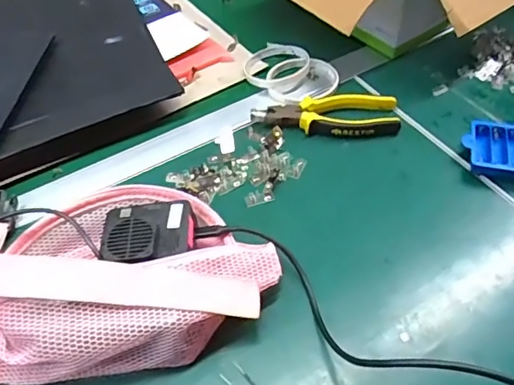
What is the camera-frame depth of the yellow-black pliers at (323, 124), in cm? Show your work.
Opposite edges: (250, 118), (399, 119)
Actual span across the view ≈ 16.5 cm
Span in pixels = √((399 - 250)² + (119 - 118)²) = 149 px
Focal length ≈ 500 px
Depth = focal length · actual span / span in pixels = 500 · 16.5 / 149 = 55.4 cm
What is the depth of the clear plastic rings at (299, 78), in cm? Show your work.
Opposite edges: (253, 54), (326, 96)
Actual span across the view ≈ 10.4 cm
Span in pixels = √((326 - 253)² + (96 - 54)²) = 84 px
Depth = focal length · actual span / span in pixels = 500 · 10.4 / 84 = 61.9 cm
